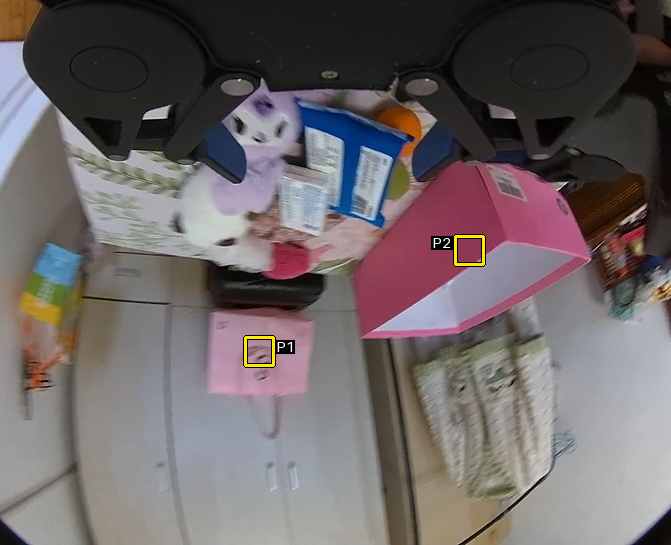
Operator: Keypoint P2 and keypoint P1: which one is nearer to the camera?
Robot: keypoint P2
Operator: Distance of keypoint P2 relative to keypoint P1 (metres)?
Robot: 0.775 metres
